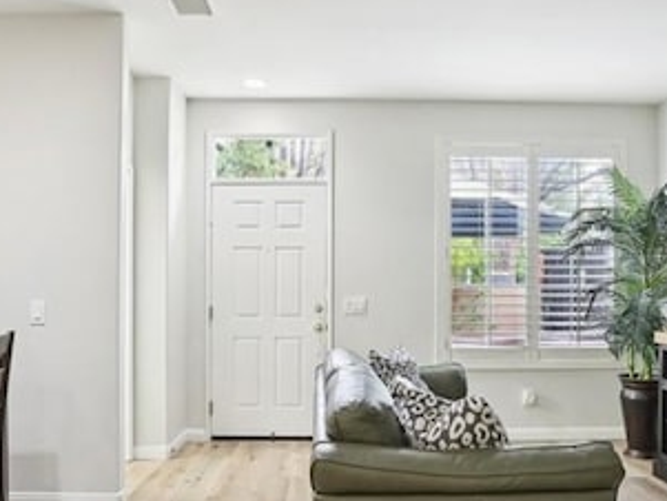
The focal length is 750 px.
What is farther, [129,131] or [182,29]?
[129,131]

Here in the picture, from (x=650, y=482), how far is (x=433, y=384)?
1497mm

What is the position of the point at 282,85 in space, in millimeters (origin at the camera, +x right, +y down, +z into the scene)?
(-354, -1147, 5280)

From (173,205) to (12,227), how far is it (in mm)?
1466

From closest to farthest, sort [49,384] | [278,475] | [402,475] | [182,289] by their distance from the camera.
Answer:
[402,475] → [49,384] → [278,475] → [182,289]

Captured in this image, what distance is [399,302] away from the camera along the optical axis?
5.62 m

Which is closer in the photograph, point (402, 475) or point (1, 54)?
point (402, 475)

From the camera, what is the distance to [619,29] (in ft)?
13.4

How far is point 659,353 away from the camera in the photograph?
461cm

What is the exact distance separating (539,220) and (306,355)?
6.73 ft

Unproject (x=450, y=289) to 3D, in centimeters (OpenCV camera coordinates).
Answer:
(89, 30, 562)

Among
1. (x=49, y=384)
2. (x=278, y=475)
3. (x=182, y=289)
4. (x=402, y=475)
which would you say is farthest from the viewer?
(x=182, y=289)

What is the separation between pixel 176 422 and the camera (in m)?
5.27

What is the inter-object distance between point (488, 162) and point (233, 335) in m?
2.34

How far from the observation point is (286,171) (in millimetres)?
5749

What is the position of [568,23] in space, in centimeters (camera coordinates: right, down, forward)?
(124, -120, 399)

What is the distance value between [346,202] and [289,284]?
0.76 metres

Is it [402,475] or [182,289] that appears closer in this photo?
[402,475]

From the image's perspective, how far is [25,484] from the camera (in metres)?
3.89

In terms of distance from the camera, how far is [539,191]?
570 cm

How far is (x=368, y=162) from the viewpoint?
5.68 meters

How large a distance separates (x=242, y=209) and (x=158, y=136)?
2.85 feet

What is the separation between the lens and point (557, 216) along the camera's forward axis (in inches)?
224
